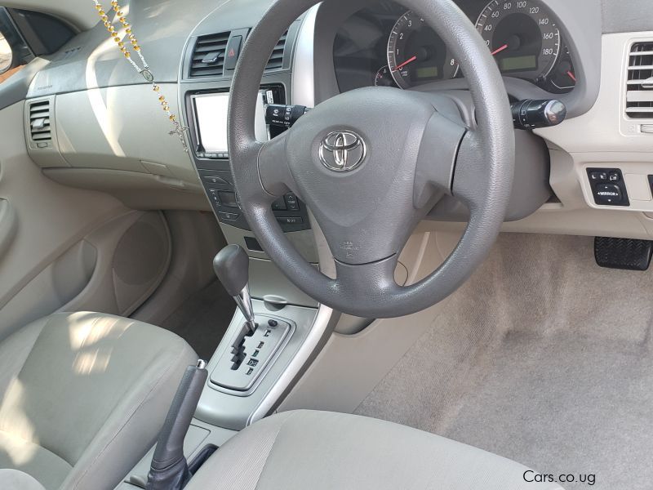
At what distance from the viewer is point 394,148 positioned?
96 centimetres

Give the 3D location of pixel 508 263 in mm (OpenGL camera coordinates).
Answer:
(511, -52, -1928)

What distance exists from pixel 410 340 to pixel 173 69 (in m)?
0.90

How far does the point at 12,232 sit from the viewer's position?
1984 millimetres

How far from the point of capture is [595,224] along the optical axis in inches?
57.1

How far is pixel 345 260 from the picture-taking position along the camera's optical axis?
1014 millimetres

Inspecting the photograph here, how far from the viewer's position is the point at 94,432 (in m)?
1.26

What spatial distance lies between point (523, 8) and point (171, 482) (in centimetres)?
97

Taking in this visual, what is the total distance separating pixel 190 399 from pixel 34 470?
0.42 meters

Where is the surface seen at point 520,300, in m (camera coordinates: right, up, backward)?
(0.54, -0.15, -1.91)

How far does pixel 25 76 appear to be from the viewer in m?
2.10

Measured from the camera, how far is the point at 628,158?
1.15 meters

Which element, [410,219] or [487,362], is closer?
[410,219]

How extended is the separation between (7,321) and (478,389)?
1.34 meters

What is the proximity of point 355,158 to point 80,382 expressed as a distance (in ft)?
2.51

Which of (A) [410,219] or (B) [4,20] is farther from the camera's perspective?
(B) [4,20]

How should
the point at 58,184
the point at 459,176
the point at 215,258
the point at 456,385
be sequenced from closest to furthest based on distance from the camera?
the point at 459,176 → the point at 215,258 → the point at 456,385 → the point at 58,184

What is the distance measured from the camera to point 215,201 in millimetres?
1599

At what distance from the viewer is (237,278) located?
4.39 ft

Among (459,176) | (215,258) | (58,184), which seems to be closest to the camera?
(459,176)

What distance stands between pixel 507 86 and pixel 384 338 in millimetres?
739

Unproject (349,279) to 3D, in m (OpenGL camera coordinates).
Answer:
(0.03, -0.05, -1.02)
